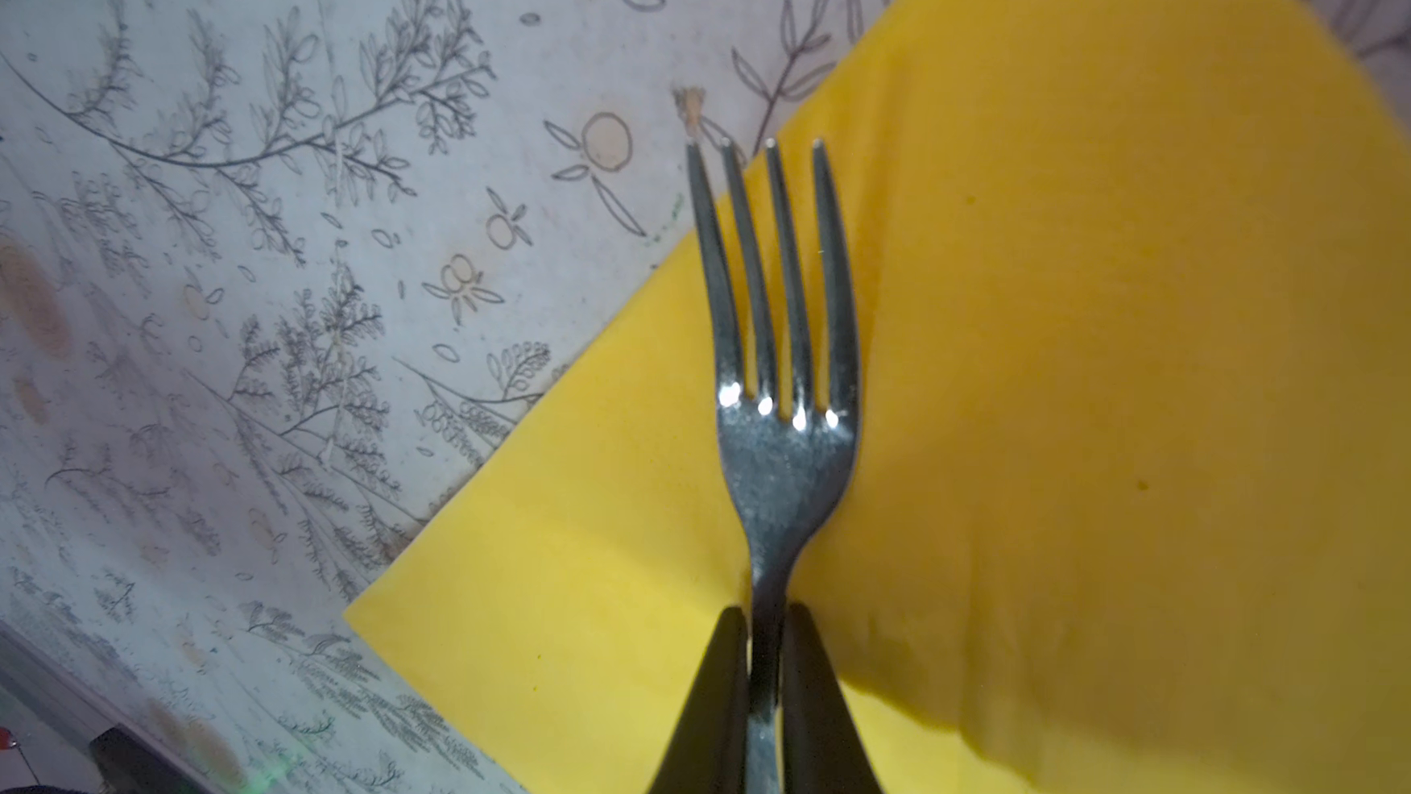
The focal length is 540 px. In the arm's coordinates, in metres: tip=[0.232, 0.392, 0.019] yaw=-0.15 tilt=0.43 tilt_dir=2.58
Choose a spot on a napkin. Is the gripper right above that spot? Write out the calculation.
Napkin: pixel (1168, 579)
Where the gripper would land: (760, 642)
Gap right in the picture ≈ 0.055 m
Gap up in the picture ≈ 0.028 m
Picture right, in the arm's axes = (cos(yaw), sin(yaw)) = (cos(-0.15), sin(-0.15)) = (0.989, -0.149)
Picture up, in the arm's axes = (-sin(yaw), cos(yaw)) = (0.149, 0.989)
Move = gap right × picture right + gap up × picture up = 0.055 × (0.989, -0.149) + 0.028 × (0.149, 0.989) = (0.059, 0.019) m
Goal = tip + move = (0.232, 0.392) + (0.059, 0.019) = (0.291, 0.411) m
Distance to move = √(0.059² + 0.019²) = 0.062 m
Lined up (within 0.02 m)? 0.062 ≥ 0.02, so no
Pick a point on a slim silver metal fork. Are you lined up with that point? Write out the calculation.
Slim silver metal fork: pixel (786, 462)
Where the gripper would land: (760, 642)
Gap right in the picture ≈ 0.005 m
Gap up in the picture ≈ 0.034 m
Picture right, in the arm's axes = (cos(yaw), sin(yaw)) = (cos(-0.15), sin(-0.15)) = (0.989, -0.149)
Picture up, in the arm's axes = (-sin(yaw), cos(yaw)) = (0.149, 0.989)
Move = gap right × picture right + gap up × picture up = 0.005 × (0.989, -0.149) + 0.034 × (0.149, 0.989) = (0.010, 0.033) m
Goal = tip + move = (0.232, 0.392) + (0.010, 0.033) = (0.242, 0.425) m
Distance to move = √(0.010² + 0.033²) = 0.034 m
Lined up (within 0.02 m)? 0.034 ≥ 0.02, so no
